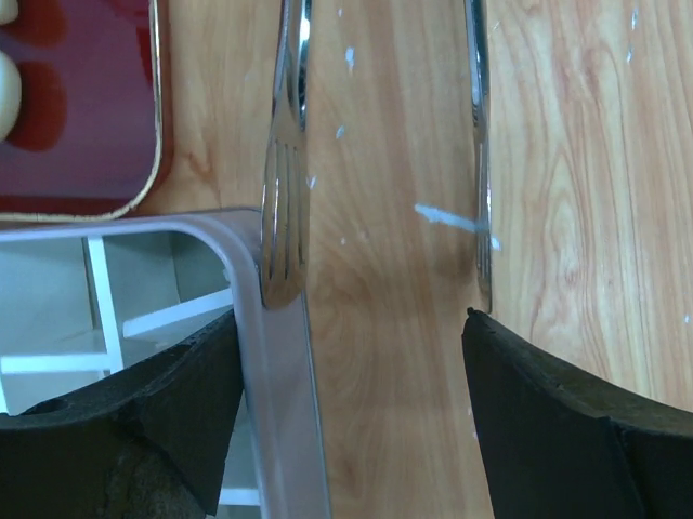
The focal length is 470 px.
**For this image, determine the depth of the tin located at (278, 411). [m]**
0.143 meters

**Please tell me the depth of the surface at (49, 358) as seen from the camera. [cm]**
15.2 centimeters

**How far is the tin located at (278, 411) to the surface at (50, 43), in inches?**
6.7 inches

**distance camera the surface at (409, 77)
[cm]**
16.5 centimeters

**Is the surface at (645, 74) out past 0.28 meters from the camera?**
no

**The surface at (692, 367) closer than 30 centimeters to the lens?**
yes

